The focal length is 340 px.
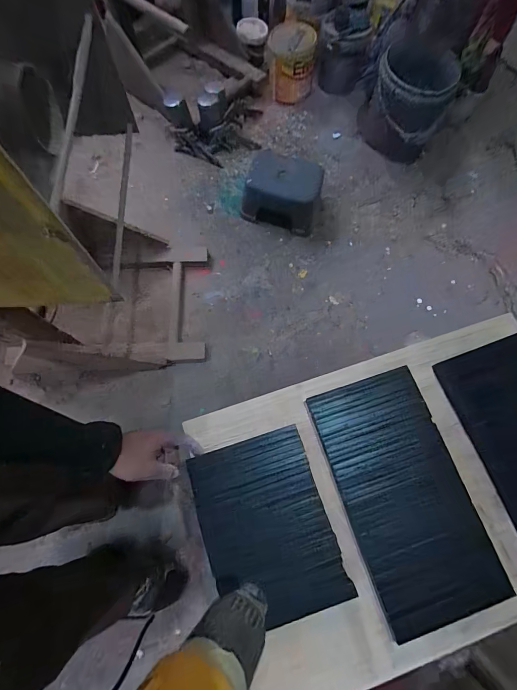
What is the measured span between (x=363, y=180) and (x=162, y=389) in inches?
44.84

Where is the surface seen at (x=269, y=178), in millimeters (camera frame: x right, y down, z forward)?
(40, -583, 1185)

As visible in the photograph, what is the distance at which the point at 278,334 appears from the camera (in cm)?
114.5

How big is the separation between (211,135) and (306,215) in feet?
1.707

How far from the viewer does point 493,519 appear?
1.620 feet

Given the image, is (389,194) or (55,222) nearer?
(55,222)

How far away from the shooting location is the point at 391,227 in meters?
1.286

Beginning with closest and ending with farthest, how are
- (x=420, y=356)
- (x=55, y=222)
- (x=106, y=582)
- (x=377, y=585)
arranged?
1. (x=55, y=222)
2. (x=377, y=585)
3. (x=420, y=356)
4. (x=106, y=582)

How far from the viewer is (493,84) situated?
1.237 m

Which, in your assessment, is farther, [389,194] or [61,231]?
[389,194]

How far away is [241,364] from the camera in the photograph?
1099 mm

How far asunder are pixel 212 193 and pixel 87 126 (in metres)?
0.611

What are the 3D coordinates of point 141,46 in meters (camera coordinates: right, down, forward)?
(-0.567, -1.438, 1.630)

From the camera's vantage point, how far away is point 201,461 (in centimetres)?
50.7

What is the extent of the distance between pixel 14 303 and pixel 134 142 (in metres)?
1.129

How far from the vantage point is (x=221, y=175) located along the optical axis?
1.355 meters

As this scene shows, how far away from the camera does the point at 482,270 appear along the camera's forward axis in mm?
1190

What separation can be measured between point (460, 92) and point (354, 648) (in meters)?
1.677

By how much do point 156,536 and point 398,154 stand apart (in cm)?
163.2

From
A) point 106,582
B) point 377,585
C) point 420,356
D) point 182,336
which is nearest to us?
point 377,585

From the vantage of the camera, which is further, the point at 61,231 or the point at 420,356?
the point at 420,356

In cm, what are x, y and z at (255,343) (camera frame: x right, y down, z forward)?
(-0.9, -0.4, 114.0)

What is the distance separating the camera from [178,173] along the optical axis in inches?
53.77
